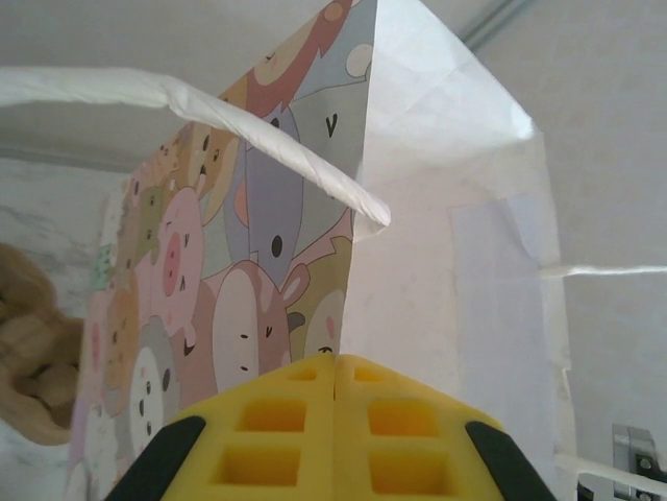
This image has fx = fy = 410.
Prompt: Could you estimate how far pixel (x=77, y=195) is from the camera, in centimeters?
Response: Approx. 56.9 centimeters.

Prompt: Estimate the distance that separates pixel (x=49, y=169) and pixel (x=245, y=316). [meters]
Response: Approx. 0.581 meters.

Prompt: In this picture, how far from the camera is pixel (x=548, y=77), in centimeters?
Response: Approx. 61.3 centimeters.

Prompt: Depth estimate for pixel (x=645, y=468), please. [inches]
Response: Approx. 9.9 inches.

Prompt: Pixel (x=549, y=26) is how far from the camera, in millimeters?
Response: Approx. 612 millimeters.

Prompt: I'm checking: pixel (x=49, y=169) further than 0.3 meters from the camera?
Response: Yep.

